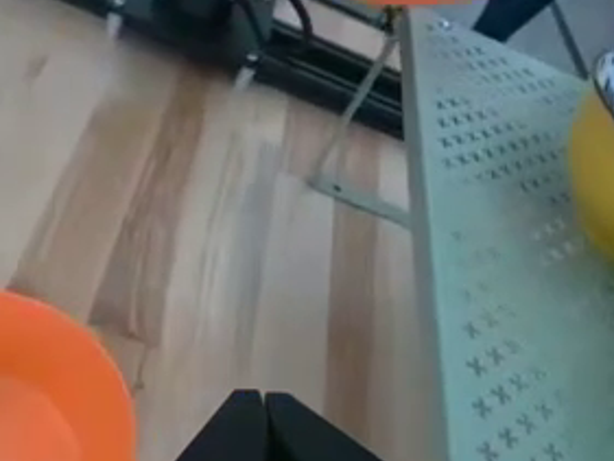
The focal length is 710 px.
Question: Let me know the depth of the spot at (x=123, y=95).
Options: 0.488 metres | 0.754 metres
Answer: 0.488 metres

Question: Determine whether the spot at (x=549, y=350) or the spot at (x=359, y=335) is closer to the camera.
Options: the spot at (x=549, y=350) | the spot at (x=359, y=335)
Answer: the spot at (x=549, y=350)

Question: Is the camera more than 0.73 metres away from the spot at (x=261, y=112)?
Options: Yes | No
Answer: No

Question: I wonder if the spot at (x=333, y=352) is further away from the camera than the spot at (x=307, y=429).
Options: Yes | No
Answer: Yes

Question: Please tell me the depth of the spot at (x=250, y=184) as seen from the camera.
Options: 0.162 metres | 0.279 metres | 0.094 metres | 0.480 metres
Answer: 0.480 metres

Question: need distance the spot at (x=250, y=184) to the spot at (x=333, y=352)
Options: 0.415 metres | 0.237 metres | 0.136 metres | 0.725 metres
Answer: 0.136 metres

